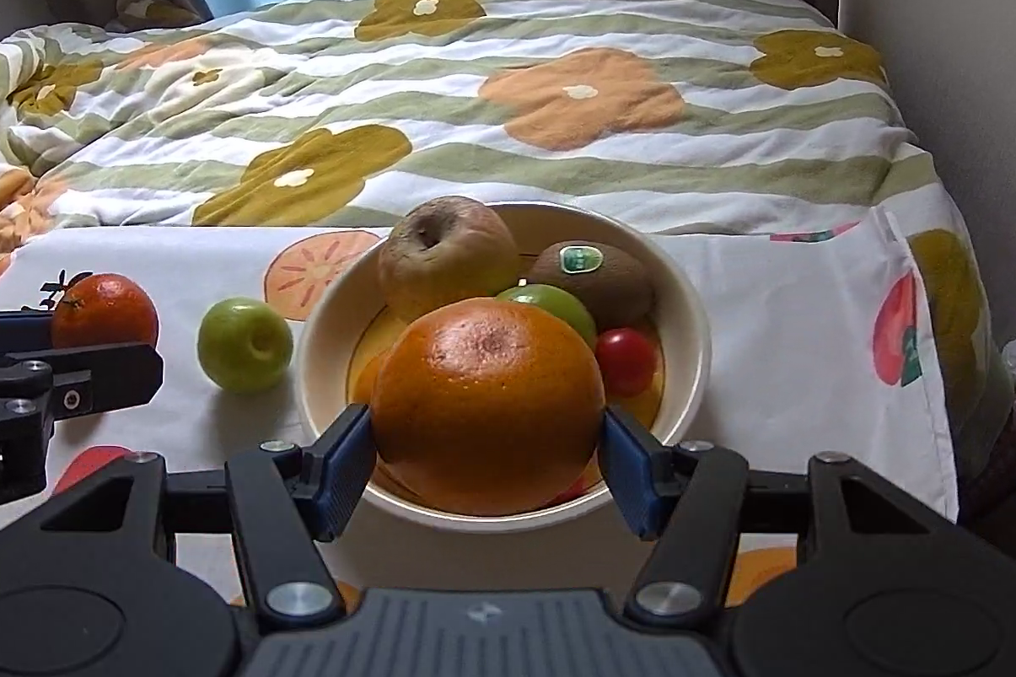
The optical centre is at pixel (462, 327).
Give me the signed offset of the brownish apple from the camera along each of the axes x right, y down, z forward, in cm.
(-1.3, -0.8, 29.8)
